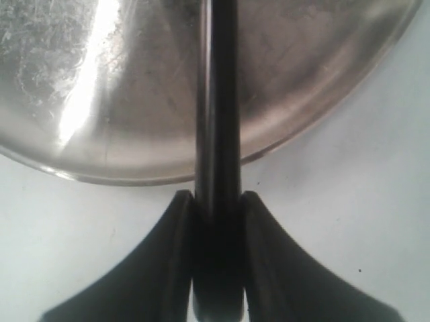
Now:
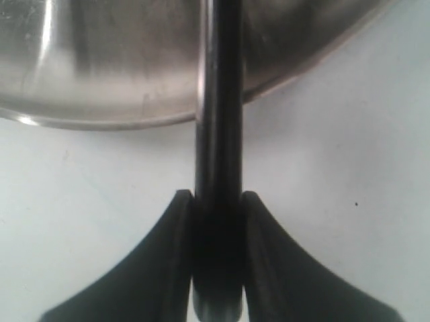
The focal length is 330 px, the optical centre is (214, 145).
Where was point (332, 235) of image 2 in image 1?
hidden
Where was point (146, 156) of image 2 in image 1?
hidden
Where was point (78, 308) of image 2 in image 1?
on the gripper
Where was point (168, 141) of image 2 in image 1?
hidden
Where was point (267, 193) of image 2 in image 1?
hidden
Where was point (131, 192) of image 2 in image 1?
hidden
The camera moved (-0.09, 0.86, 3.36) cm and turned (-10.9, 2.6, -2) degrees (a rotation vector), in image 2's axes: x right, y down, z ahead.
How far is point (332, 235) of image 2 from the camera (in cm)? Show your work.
Match in image 1: hidden, so can't triangulate
Estimated depth ≈ 13.7 cm
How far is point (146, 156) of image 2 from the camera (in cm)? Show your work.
Match in image 1: hidden, so can't triangulate
Estimated depth ≈ 13.5 cm
